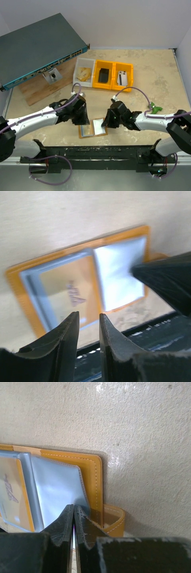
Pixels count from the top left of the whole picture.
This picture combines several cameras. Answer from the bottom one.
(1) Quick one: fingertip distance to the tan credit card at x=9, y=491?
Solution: 8.5 cm
